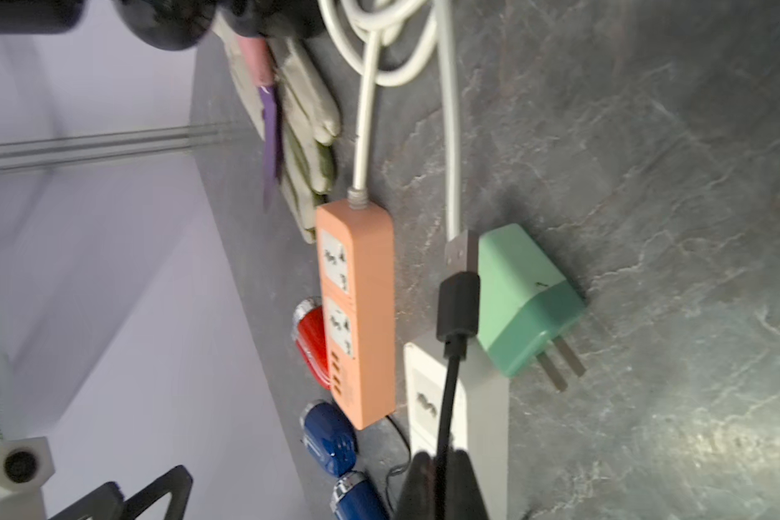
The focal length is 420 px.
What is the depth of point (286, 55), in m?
0.31
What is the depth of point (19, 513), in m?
0.25
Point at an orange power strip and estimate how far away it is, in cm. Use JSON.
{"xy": [354, 232], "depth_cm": 25.2}
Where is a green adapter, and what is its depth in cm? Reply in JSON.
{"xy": [533, 305], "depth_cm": 15.8}
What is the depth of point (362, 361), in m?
0.29
